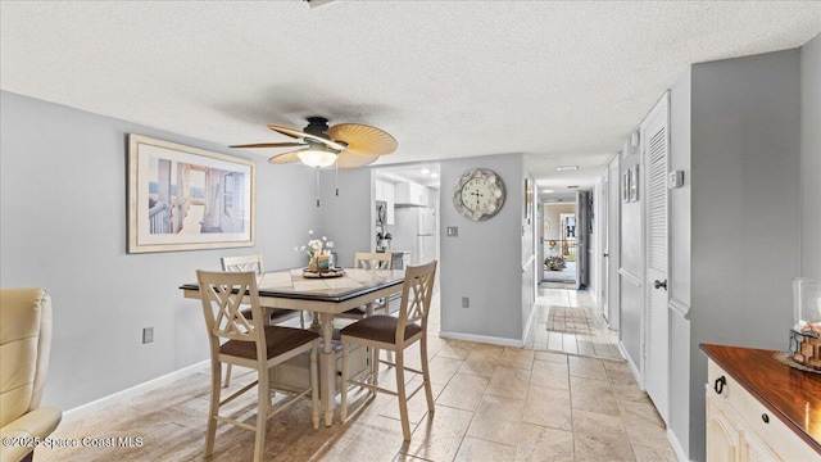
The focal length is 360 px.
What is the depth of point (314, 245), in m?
2.99
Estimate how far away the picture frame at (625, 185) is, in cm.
331.6
